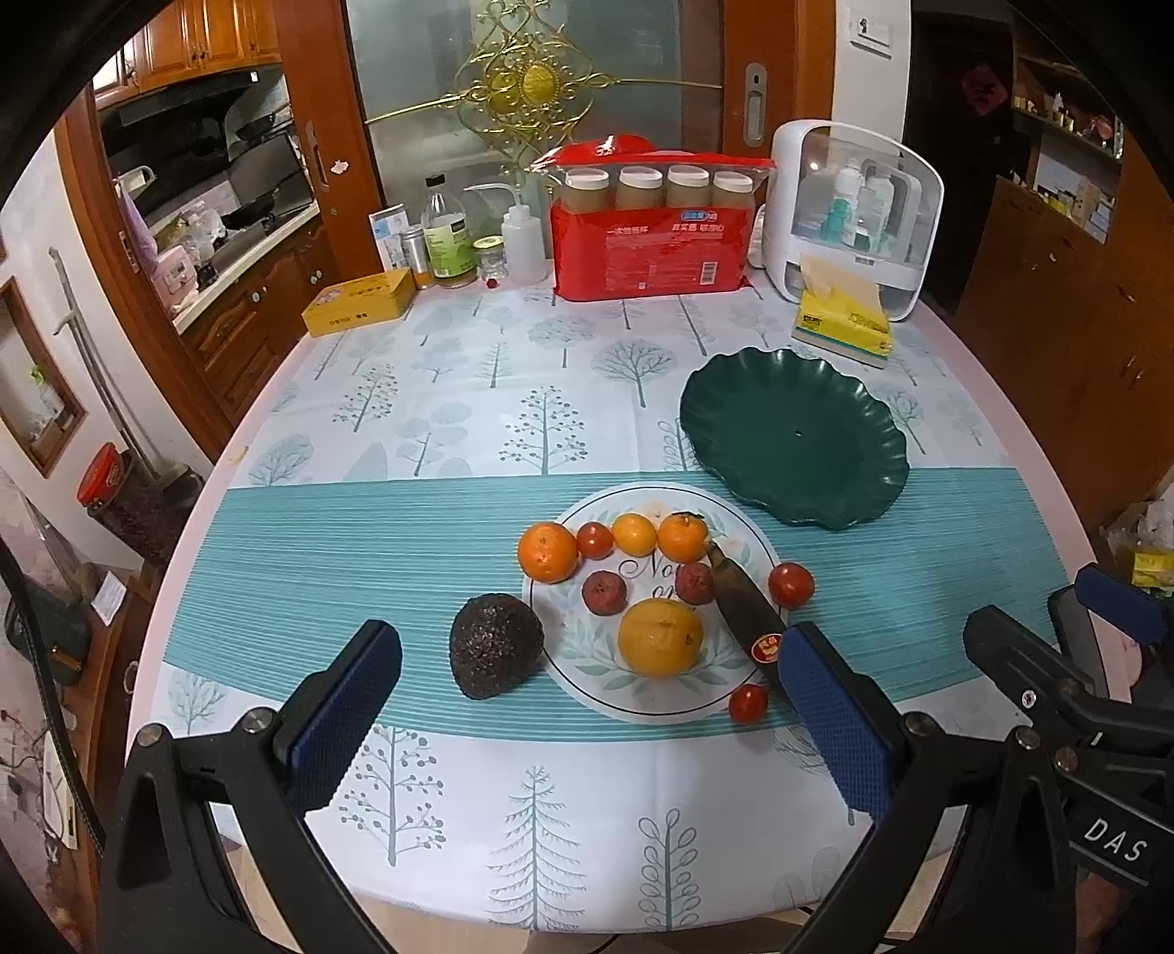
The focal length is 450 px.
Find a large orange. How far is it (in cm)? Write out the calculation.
Position in the image: (548, 551)
Opposite edges: (548, 522), (548, 583)
Size in the image = 583 - 522 = 61 px
True size ≈ 4.4 cm
Depth = focal length × true size / size in the image = 450 × 4.4 / 61 = 32.5 cm
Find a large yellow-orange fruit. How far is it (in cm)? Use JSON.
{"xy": [662, 634], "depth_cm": 25.8}
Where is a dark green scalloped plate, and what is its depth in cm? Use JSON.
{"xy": [797, 439], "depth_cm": 40.7}
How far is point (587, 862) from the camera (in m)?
0.213
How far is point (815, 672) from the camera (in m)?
0.087
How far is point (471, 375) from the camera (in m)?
0.508
